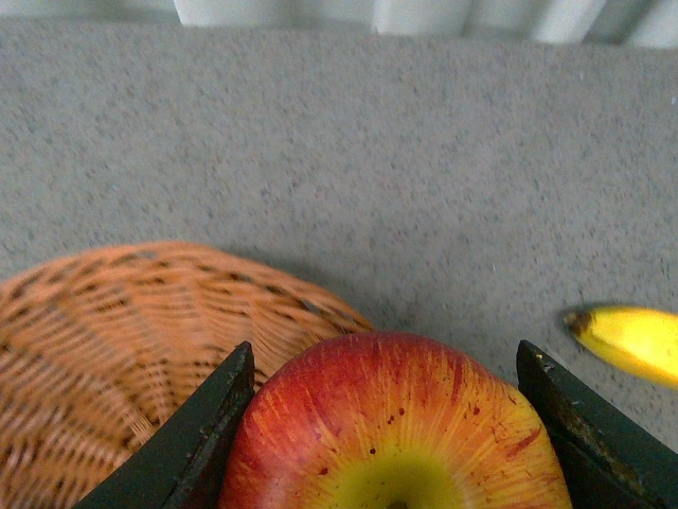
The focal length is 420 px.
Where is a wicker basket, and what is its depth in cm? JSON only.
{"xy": [113, 333], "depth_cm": 18.0}
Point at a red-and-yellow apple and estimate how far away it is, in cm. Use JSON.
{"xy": [379, 419], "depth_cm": 6.9}
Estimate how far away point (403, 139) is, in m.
0.263
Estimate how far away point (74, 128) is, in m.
0.263
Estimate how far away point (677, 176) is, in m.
0.259
